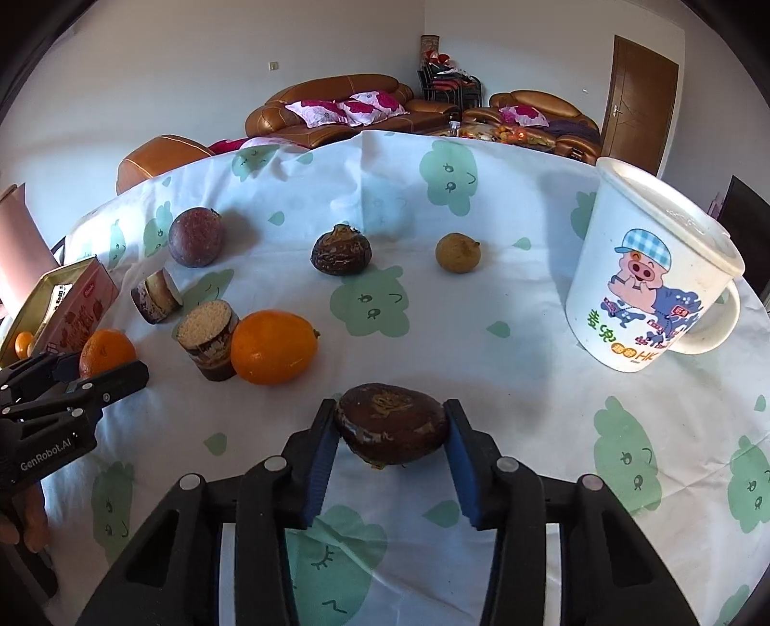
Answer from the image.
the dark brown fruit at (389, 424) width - 0.04 metres
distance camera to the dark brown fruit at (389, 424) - 0.10 metres
